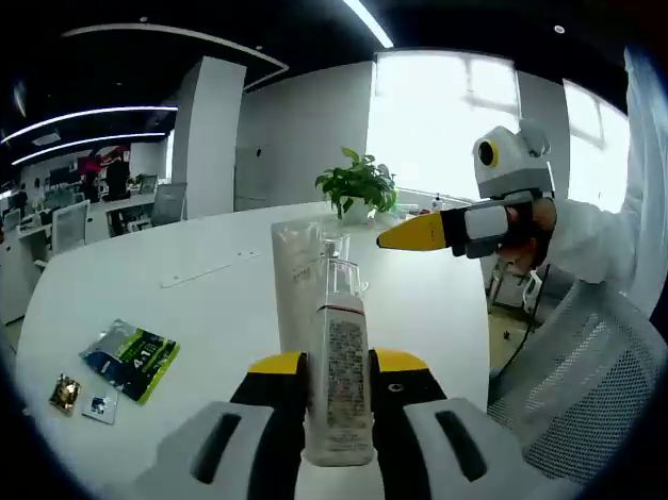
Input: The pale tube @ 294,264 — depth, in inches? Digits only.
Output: 6.8
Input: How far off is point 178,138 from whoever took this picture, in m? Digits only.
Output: 2.171
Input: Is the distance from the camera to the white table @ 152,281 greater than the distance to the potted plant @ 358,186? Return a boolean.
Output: false
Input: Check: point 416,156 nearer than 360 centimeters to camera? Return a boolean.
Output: true
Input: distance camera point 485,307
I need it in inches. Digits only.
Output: 15.6
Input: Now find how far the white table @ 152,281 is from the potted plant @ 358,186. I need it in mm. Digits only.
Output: 867
